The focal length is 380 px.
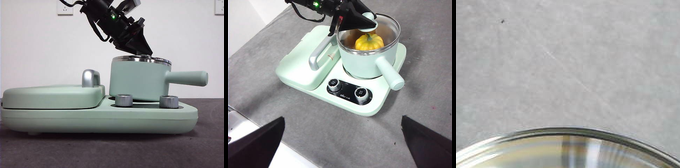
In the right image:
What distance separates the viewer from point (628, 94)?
1.246 ft

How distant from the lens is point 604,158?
0.549 feet

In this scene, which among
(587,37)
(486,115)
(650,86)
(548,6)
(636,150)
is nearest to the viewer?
(636,150)

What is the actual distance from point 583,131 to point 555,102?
0.201 meters

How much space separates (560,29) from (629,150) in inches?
11.43

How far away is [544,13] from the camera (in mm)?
459

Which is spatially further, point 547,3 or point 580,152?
point 547,3

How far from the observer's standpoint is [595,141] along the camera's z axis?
0.561ft

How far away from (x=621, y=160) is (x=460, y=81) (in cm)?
26.4

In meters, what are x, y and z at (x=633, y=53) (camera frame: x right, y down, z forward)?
(0.070, -0.033, 0.416)

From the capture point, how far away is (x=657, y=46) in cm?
42.3

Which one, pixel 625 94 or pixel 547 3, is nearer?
pixel 625 94

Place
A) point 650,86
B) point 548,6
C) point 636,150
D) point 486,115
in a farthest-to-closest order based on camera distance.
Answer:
point 548,6, point 650,86, point 486,115, point 636,150

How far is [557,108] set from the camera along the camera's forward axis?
0.368 metres

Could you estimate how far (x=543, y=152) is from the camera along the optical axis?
169 mm

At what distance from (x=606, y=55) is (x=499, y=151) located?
26.6 cm

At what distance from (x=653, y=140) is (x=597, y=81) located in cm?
8.6

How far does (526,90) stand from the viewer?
383 mm

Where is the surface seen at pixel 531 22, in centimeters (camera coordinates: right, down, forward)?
(-4.2, -7.1, 44.9)

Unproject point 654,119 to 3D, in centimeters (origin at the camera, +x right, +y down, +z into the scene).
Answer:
(8.1, 3.3, 36.1)

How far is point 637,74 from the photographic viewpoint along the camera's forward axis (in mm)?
397

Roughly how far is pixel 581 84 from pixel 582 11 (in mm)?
111

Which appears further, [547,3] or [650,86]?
[547,3]
